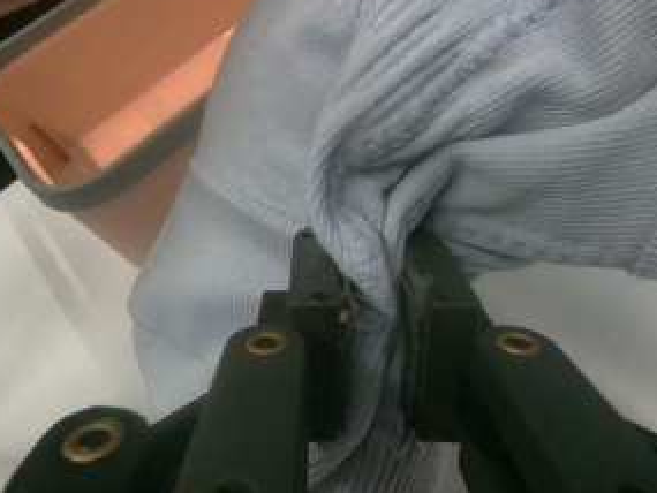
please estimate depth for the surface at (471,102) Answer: 84 millimetres
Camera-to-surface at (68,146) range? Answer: 380 millimetres
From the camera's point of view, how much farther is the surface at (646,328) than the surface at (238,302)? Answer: 109 millimetres
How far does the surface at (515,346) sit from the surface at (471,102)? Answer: 40 millimetres
